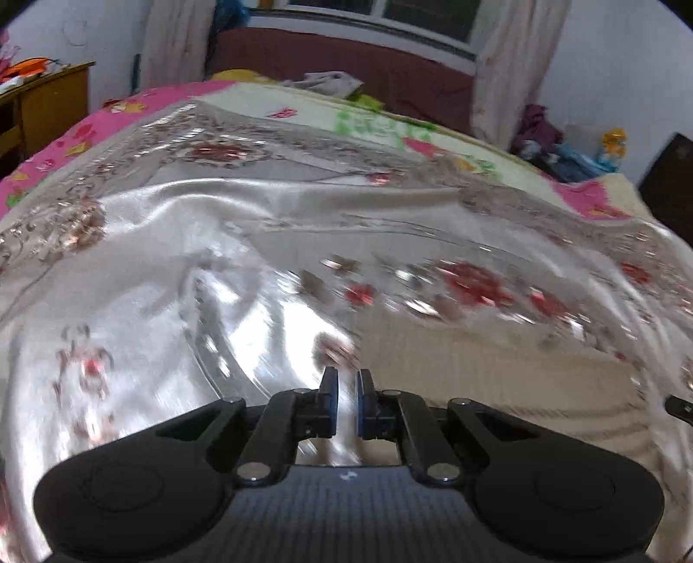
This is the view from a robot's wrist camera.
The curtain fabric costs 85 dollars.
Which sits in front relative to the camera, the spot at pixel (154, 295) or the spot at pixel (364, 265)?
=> the spot at pixel (154, 295)
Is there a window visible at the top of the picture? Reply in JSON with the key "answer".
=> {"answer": "yes"}
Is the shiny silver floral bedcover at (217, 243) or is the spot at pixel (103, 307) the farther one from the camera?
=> the shiny silver floral bedcover at (217, 243)
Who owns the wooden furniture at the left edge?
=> Can't tell from the photo.
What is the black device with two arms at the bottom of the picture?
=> It is the gripper that the camera is mounted on.
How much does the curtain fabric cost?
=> The curtain fabric costs 85 dollars.
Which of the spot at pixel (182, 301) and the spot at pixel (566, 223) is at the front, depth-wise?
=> the spot at pixel (182, 301)
